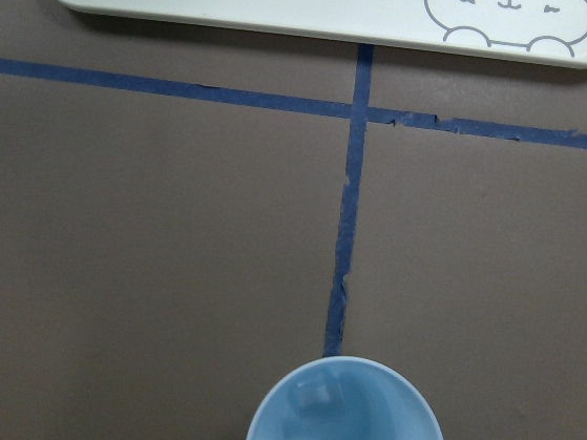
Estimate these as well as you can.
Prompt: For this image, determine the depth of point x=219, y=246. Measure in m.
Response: ~0.283 m

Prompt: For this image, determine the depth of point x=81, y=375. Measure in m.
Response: ~0.269 m

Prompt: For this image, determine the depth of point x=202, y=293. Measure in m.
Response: ~0.278 m

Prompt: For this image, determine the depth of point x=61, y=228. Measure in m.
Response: ~0.285 m

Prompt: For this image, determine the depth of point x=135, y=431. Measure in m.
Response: ~0.264 m

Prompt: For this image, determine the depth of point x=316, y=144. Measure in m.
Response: ~0.296 m

